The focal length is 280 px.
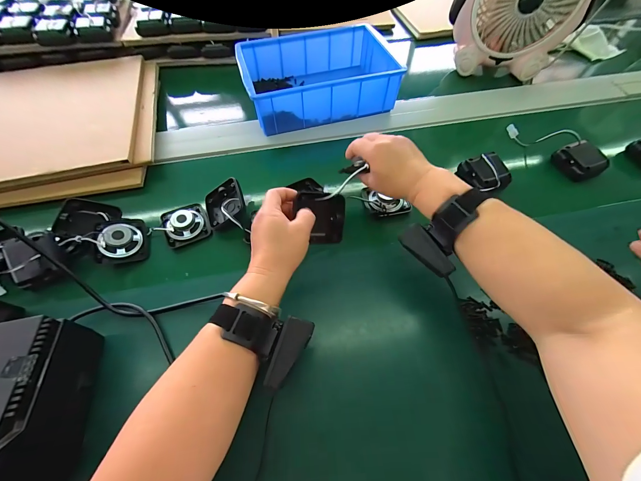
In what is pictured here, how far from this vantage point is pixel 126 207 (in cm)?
48.4

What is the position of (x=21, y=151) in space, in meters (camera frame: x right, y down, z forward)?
(-0.505, -0.151, 0.465)

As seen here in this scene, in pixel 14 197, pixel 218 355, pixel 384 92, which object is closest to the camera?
pixel 218 355

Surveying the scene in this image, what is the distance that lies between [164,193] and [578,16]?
0.890 meters

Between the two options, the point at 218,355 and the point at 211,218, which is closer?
the point at 218,355

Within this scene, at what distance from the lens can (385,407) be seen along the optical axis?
37.7 cm

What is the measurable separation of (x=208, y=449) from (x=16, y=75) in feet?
2.716

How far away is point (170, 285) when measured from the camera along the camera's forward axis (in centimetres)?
39.3

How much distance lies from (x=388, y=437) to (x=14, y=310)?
51.4 centimetres

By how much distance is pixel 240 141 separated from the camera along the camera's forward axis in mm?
573

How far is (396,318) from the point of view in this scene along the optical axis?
1.350ft

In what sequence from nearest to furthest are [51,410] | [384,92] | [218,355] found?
[218,355], [51,410], [384,92]

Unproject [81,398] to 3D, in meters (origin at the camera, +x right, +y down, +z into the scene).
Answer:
(-0.256, 0.169, 0.295)

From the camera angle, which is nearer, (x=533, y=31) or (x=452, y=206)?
(x=452, y=206)

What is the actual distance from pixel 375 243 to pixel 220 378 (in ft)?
0.947

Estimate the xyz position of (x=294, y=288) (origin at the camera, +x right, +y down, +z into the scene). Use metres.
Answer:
(-0.041, 0.074, 0.431)

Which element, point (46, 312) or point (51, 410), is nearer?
point (51, 410)

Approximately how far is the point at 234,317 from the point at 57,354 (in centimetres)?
19.1

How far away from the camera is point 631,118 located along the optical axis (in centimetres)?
83.1

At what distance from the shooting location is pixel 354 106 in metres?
0.538

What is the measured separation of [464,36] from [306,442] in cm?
81.9

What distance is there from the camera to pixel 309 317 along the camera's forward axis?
1.398 feet

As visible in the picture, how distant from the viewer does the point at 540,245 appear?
0.250 metres
